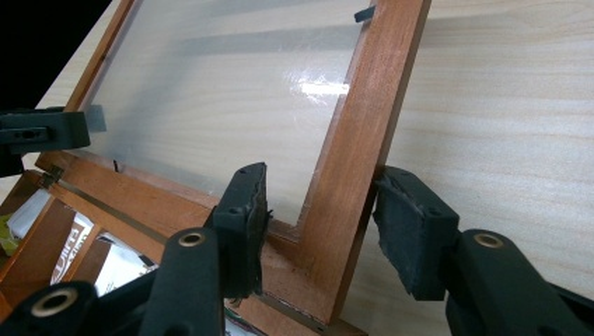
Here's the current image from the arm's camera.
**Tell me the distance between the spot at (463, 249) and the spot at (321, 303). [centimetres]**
Approximately 3.6 centimetres

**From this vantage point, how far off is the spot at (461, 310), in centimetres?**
Approximately 6.3 centimetres

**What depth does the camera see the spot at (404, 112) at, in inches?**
Approximately 6.3 inches

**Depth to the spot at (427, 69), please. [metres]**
Approximately 0.165 metres

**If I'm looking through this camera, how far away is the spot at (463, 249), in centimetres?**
Approximately 6.5 centimetres

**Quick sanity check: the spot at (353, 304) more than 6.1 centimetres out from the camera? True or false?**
True

